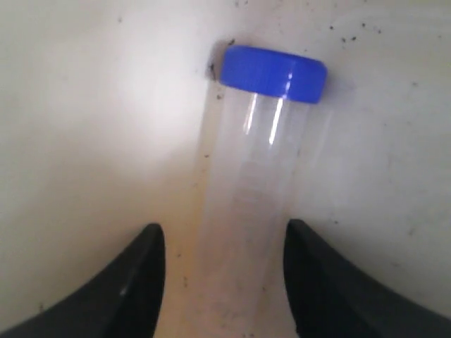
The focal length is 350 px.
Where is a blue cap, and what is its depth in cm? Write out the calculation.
Pixel: (271, 73)
Edge pixels: (223, 63), (323, 83)
Size in the image = √((323 − 223)² + (83 − 63)²) = 102 px
Physical size ≈ 3.3 cm
Distance = focal length × physical size ÷ size in the image = 350 × 3.3 ÷ 102 = 11.3 cm
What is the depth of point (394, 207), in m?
0.105
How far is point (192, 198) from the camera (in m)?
0.128
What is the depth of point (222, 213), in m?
0.130
